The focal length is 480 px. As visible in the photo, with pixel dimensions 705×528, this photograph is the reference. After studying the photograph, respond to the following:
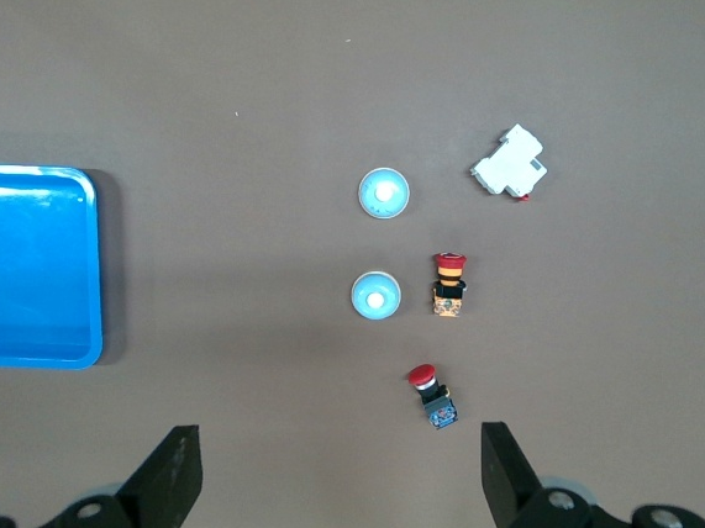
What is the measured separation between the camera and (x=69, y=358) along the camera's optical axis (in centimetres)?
64.2

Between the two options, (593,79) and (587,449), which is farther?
(587,449)

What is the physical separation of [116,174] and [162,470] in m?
0.595

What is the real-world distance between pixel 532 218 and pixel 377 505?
0.450 meters

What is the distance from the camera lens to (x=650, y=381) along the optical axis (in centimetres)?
61.9

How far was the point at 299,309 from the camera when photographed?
2.103 ft

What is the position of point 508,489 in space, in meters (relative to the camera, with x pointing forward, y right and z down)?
(0.117, 0.039, 0.056)

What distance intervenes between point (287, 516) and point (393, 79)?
61.5 cm

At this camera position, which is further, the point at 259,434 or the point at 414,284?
the point at 259,434

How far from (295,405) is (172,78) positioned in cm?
45.9

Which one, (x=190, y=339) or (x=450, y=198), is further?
(x=190, y=339)

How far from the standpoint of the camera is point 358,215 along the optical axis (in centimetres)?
61.8

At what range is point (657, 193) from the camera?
585 millimetres

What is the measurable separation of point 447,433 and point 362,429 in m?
0.117

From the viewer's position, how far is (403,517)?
0.673 meters

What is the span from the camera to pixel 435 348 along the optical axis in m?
0.635

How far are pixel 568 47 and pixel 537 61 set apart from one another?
0.133 feet

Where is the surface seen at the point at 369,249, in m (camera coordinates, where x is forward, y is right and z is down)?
(0.623, 0.023, -0.019)

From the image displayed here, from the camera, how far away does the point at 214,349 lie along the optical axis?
0.657m

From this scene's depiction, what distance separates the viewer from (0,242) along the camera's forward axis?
65.2 centimetres

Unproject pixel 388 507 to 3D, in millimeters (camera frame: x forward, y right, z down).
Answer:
(672, 51, 344)
